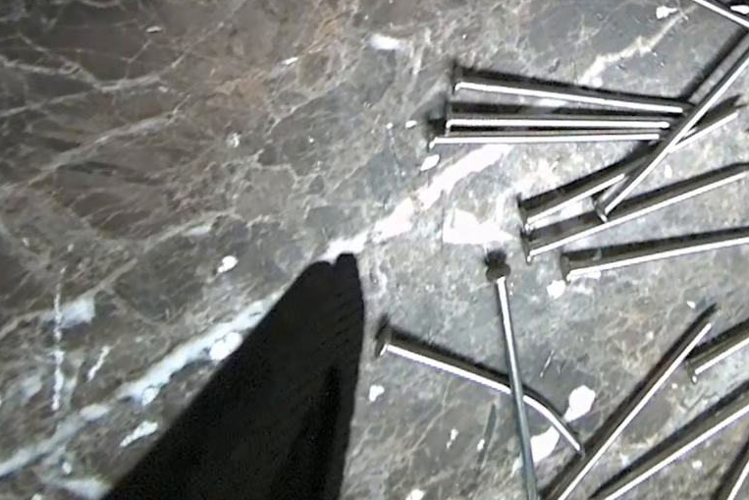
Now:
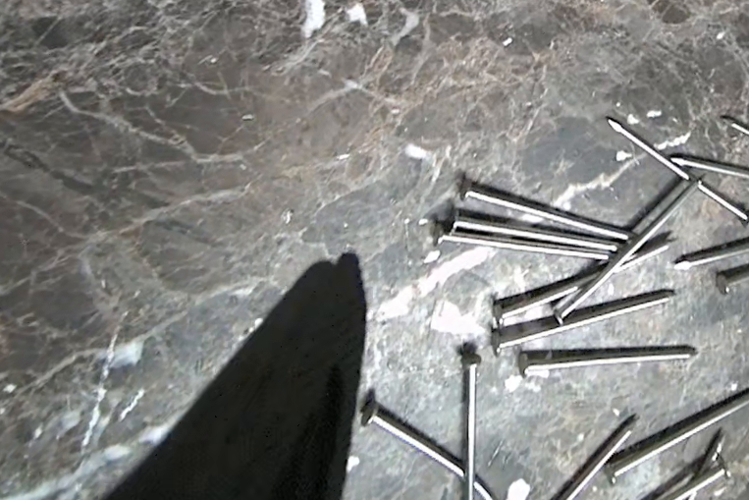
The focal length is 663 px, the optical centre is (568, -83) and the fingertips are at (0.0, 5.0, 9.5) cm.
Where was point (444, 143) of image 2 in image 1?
[420, 27]
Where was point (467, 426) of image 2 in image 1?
[506, 340]
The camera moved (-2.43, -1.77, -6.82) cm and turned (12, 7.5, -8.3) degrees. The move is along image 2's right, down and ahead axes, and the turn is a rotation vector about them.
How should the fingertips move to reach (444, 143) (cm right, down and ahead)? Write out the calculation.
In image 1: (420, 27)
Lens distortion: small
With the camera's turn undone = (420, 27) rotated by (-12, -7.5, 8.3) degrees = (287, 153)
Parallax in x = 287 - 444 = -157 px
Pixels from centre = 287 - 568 = -281 px
Depth = (focal length * move right - pixels from centre * move ahead) / parallax = (663 * (-2.43) - (-281) * (-6.82)) / (-157) = (-1611.09 - 1916.42) / (-157) = -3527.51 / (-157) = 22.5 cm
Right of the camera: about -4.2 cm
Down from the camera: about 7.2 cm
From the fingertips = (right, down, depth) - fingertips = (-4.2, 7.2, 22.5) - (0.0, 5.0, 9.5) = (-4.2, 2.2, 13.0) cm
Between the fingers? no
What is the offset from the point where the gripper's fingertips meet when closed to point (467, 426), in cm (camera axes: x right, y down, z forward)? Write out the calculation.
In image 1: (506, 340)
Lens distortion: small
With the camera's turn undone = (506, 340) rotated by (-12, -7.5, 8.3) degrees = (311, 563)
Parallax in x = 311 - 467 = -156 px
Pixels from centre = 311 - 568 = -257 px
Depth = (focal length * move right - pixels from centre * move ahead) / parallax = (663 * (-2.43) - (-257) * (-6.82)) / (-156) = (-1611.09 - 1752.74) / (-156) = -3363.83 / (-156) = 21.6 cm
Right of the camera: about -3.3 cm
Down from the camera: about 15.6 cm
From the fingertips = (right, down, depth) - fingertips = (-3.3, 15.6, 21.6) - (0.0, 5.0, 9.5) = (-3.3, 10.6, 12.1) cm
Between the fingers? no
